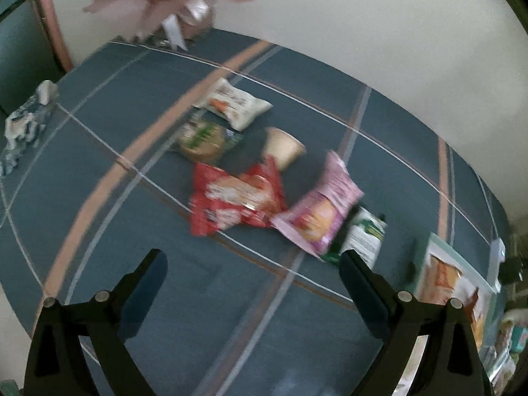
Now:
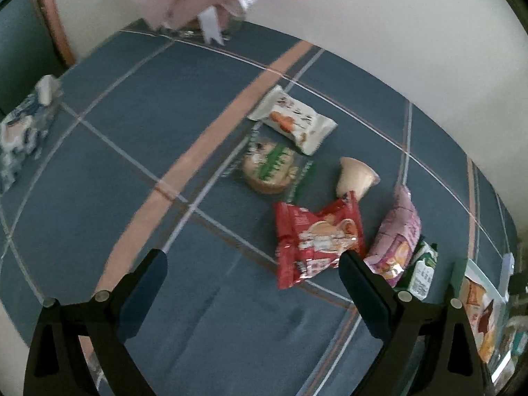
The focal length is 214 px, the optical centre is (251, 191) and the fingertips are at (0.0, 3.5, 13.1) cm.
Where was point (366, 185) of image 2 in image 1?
[287, 151]
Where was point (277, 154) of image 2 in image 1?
[206, 129]
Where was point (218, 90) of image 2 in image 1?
[175, 86]
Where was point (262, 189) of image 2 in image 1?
[191, 157]
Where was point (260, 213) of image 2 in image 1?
[190, 177]
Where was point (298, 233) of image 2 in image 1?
[206, 184]
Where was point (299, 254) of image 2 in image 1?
[208, 204]
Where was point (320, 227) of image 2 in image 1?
[229, 181]
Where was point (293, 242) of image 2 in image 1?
[202, 192]
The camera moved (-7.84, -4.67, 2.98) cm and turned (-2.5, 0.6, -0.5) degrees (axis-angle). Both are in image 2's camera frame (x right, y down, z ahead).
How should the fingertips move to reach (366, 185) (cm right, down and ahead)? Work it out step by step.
Same point in image 1: (287, 151)
Lens distortion: too large to triangulate
Depth ≈ 19.4 cm
Right of the camera ≈ 11.6 cm
Down from the camera ≈ -0.6 cm
Offset = (right, down, depth) − fingertips = (11.6, -0.6, 19.4) − (0.0, 3.5, 13.1) = (11.6, -4.1, 6.3) cm
If I closed now, would that point be between the fingertips? no
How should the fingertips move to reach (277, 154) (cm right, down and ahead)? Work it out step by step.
Same point in image 1: (206, 129)
Lens distortion: small
With the camera's turn undone = (206, 129) rotated by (2.5, -0.6, 0.5) degrees = (204, 118)
Disparity in x = 204 − 277 = -73 px
Pixels from centre = 204 − 251 = -47 px
Depth = (focal length × move right − pixels from centre × move ahead) ÷ disparity = (214 × (-7.84) − (-47) × 2.98) ÷ (-73) = (-1677.76 − (-140.06)) ÷ (-73) = -1537.7 ÷ (-73) = 21.1 cm
Right of the camera = (x − centre x) × depth ÷ focal length = (277 − 251) × 21.1 ÷ 214 = 2.6 cm
Down from the camera = (y − centre y) × depth ÷ focal length = (154 − 191) × 21.1 ÷ 214 = -3.6 cm
Offset = (right, down, depth) − fingertips = (2.6, -3.6, 21.1) − (0.0, 3.5, 13.1) = (2.6, -7.1, 8.0) cm
If I closed now, would that point be between the fingertips? no
